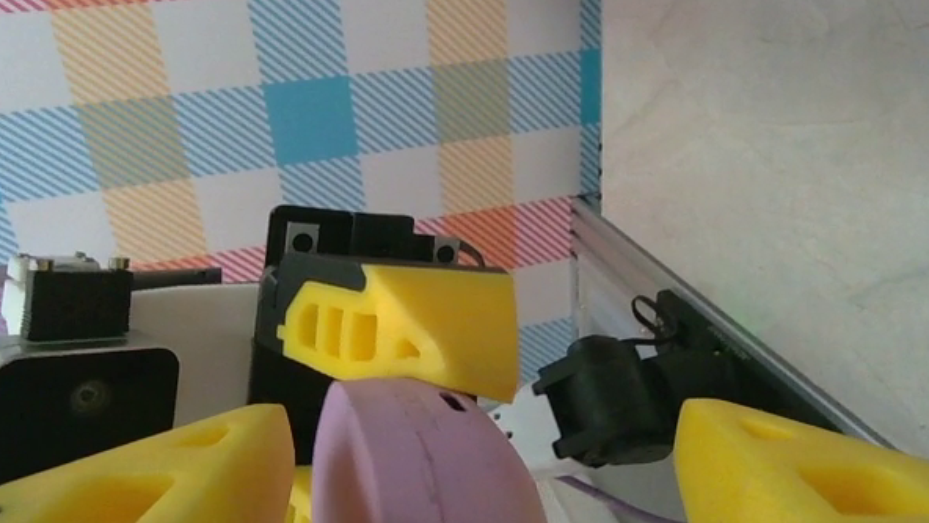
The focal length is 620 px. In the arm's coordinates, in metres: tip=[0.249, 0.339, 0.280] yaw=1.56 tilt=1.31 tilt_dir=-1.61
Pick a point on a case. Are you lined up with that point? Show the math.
Case: at (424, 482)
Where the gripper would land if lowered straight down: (481, 434)
Gap right in the picture ≈ 0.007 m (measured in the arm's xy plane; from this camera angle, the point appears left of the landing spot)
Gap up in the picture ≈ 0.002 m
Picture right, in the arm's axes = (cos(yaw), sin(yaw)) = (cos(1.56), sin(1.56)) = (0.011, 1.000)
Picture up, in the arm's axes = (-sin(yaw), cos(yaw)) = (-1.000, 0.011)
Move = gap right × picture right + gap up × picture up = 0.007 × (0.011, 1.000) + 0.002 × (-1.000, 0.011) = (-0.002, 0.007) m
New position = tip + move = (0.249, 0.339) + (-0.002, 0.007) = (0.247, 0.346) m
Length of the move = √((-0.002)² + 0.007²) = 0.007 m
Lined up (within 0.02 m)? 0.007 < 0.02, so yes
